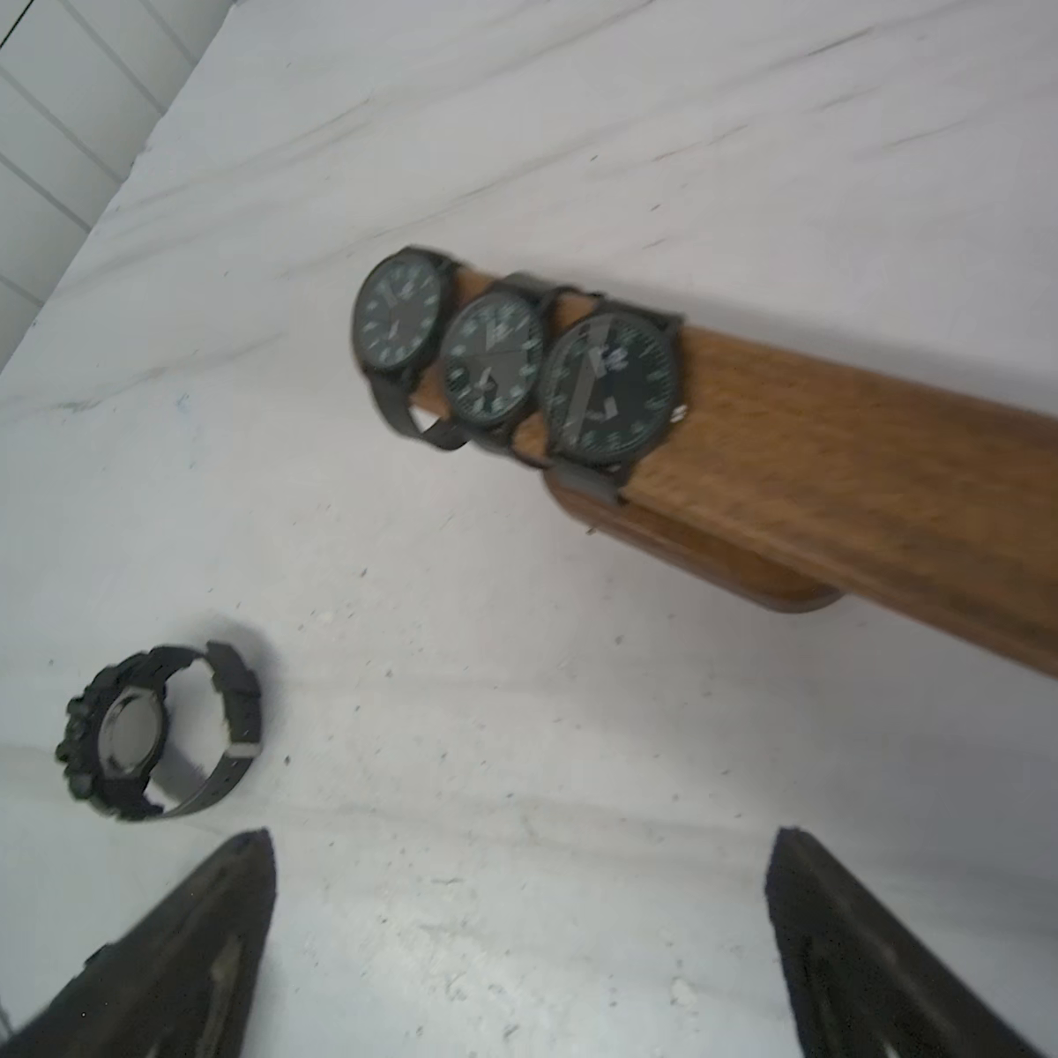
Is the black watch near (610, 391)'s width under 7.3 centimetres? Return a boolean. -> true
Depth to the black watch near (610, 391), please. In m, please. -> 0.139 metres
